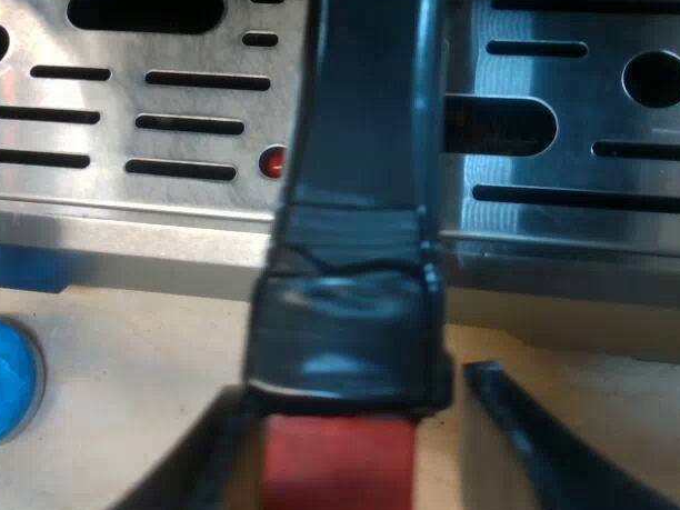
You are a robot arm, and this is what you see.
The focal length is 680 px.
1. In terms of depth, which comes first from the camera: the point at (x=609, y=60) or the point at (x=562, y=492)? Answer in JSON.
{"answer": "point at (x=562, y=492)"}
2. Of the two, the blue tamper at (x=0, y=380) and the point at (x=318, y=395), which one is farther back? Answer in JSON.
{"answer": "blue tamper at (x=0, y=380)"}
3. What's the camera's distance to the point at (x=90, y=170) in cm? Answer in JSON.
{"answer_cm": 22.1}
